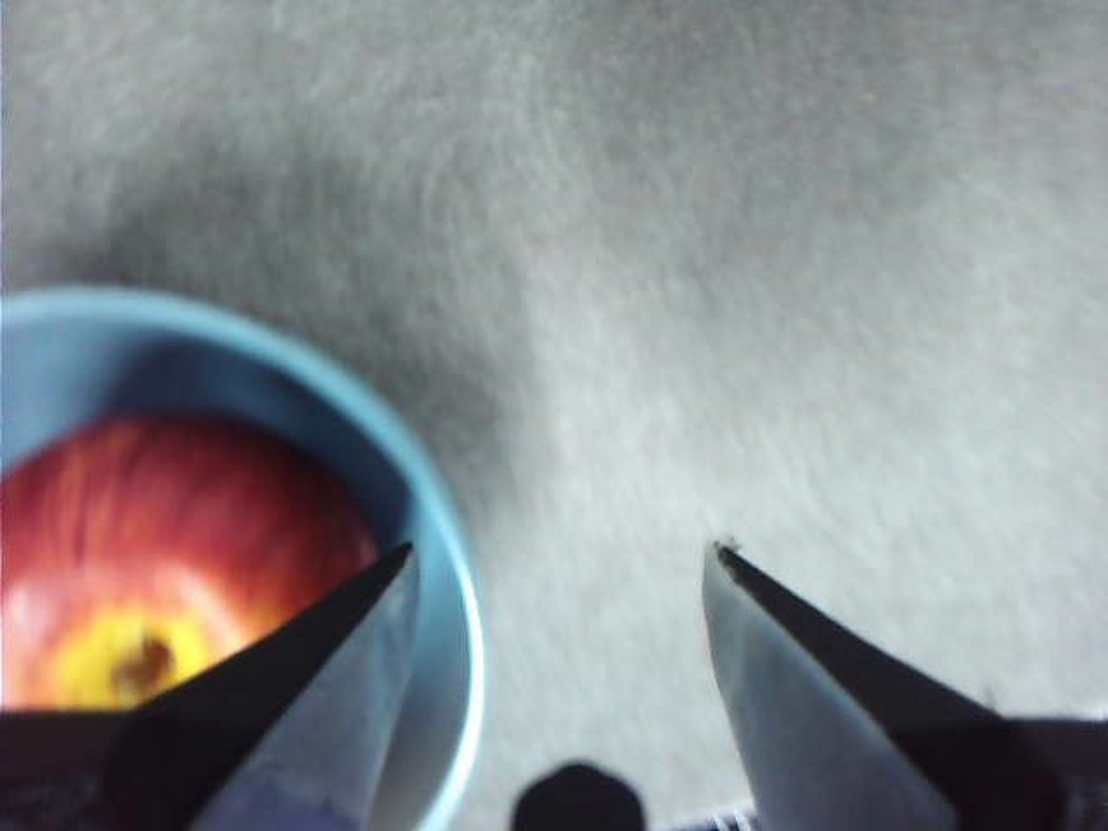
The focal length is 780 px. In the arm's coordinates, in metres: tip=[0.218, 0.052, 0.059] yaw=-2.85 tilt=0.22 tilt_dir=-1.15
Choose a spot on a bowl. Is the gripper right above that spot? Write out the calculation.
Bowl: at (440, 572)
Where the gripper would land: (572, 486)
Error right in the picture ≈ -0.026 m
Error up in the picture ≈ -0.010 m
Picture right, in the arm's axes = (cos(yaw), sin(yaw)) = (cos(-2.85), sin(-2.85)) = (-0.958, -0.287)
Picture up, in the arm's axes = (-sin(yaw), cos(yaw)) = (0.287, -0.958)
Move = error right * picture right + error up * picture up = -0.026 * (-0.958, -0.287) + (-0.010) * (0.287, -0.958) = (0.022, 0.017) m
New position = tip + move = (0.218, 0.052) + (0.022, 0.017) = (0.240, 0.069) m
Distance to move = sqrt(0.022^2 + 0.017^2) = 0.028 m
Lined up (within 0.02 m)? 0.028 >= 0.02, so no
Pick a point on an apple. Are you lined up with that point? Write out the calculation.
Apple: at (158, 553)
Where the gripper would land: (572, 486)
Error right in the picture ≈ -0.065 m
Error up in the picture ≈ 0.004 m
Picture right, in the arm's axes = (cos(yaw), sin(yaw)) = (cos(-2.85), sin(-2.85)) = (-0.958, -0.287)
Picture up, in the arm's axes = (-sin(yaw), cos(yaw)) = (0.287, -0.958)
Move = error right * picture right + error up * picture up = -0.065 * (-0.958, -0.287) + 0.004 * (0.287, -0.958) = (0.063, 0.015) m
New position = tip + move = (0.218, 0.052) + (0.063, 0.015) = (0.281, 0.067) m
Distance to move = sqrt(0.063^2 + 0.015^2) = 0.065 m
Lined up (within 0.02 m)? 0.065 >= 0.02, so no
